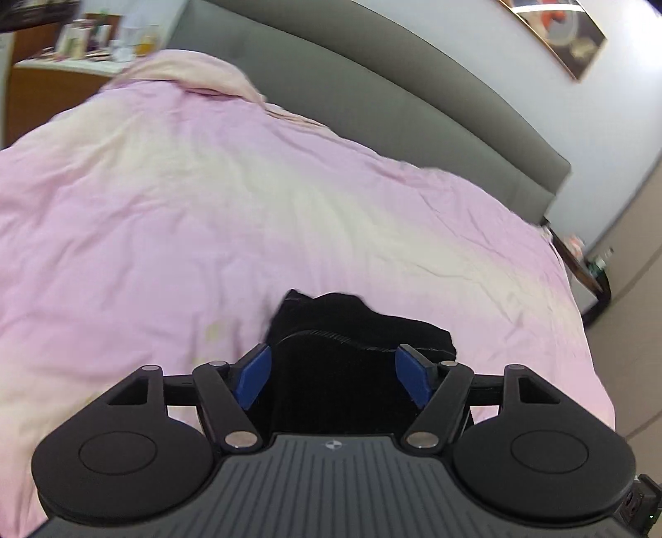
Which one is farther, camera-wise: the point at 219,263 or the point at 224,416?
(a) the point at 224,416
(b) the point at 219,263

(b)

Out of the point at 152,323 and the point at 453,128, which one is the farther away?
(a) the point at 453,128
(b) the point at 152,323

(a)

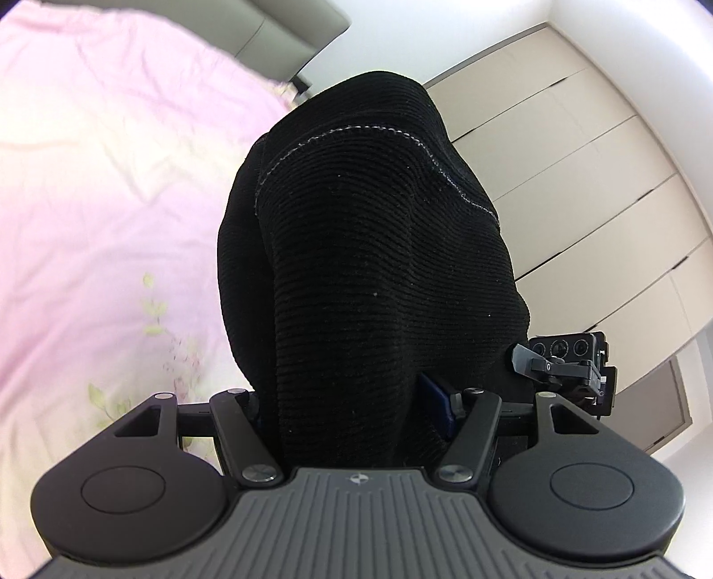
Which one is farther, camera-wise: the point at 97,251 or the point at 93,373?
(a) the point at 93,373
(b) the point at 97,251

(b)

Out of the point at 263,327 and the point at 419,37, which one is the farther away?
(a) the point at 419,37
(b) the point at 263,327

(a)

